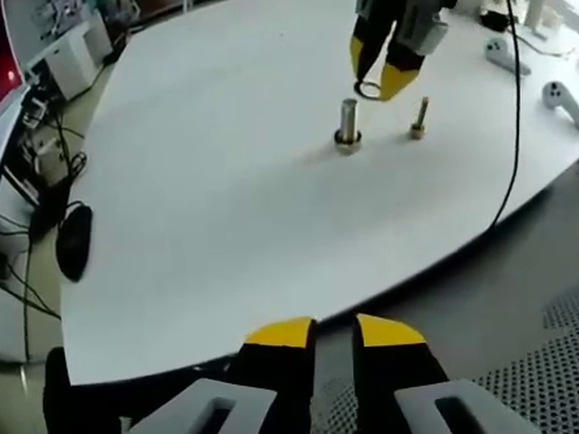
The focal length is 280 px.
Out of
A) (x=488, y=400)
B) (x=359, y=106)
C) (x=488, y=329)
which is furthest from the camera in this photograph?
(x=359, y=106)

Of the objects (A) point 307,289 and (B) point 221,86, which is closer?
(A) point 307,289

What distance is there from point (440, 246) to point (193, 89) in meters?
0.49

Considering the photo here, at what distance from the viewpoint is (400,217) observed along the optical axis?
10.99 inches

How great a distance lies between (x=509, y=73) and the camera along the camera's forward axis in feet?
1.36

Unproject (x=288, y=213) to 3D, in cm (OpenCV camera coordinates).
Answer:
(-0.1, -0.4, 30.2)

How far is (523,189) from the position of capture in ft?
0.88

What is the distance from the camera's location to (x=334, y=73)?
437 mm

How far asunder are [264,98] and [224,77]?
0.13m

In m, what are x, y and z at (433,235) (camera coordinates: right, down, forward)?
(0.150, 0.021, 0.262)

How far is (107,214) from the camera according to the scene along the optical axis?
342 mm

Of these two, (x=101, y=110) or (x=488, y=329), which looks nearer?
(x=488, y=329)

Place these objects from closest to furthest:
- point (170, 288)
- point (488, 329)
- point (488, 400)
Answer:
point (488, 400) < point (488, 329) < point (170, 288)

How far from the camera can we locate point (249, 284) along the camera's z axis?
0.27 m

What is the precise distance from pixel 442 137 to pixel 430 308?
237 mm

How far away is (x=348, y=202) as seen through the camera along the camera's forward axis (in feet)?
0.97

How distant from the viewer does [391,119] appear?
1.173ft

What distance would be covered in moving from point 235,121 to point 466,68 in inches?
18.68

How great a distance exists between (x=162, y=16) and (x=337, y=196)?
539.4 centimetres

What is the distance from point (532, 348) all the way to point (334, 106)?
0.41 meters

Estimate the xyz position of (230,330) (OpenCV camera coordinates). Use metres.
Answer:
(-0.059, 0.108, 0.245)

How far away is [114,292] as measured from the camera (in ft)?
0.92
